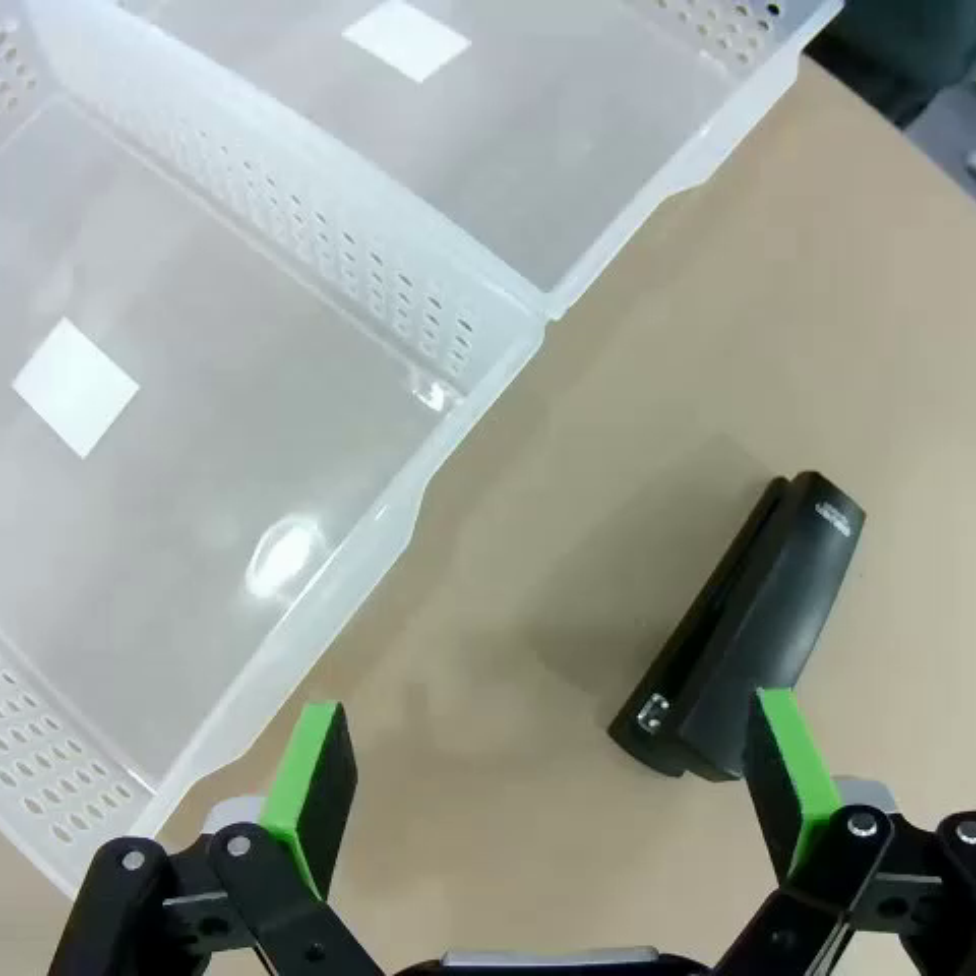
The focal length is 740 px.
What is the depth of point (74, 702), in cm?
22.6
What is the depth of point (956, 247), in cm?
32.1
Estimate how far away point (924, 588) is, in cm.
28.8
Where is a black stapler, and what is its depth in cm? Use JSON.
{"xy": [751, 621], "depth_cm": 22.7}
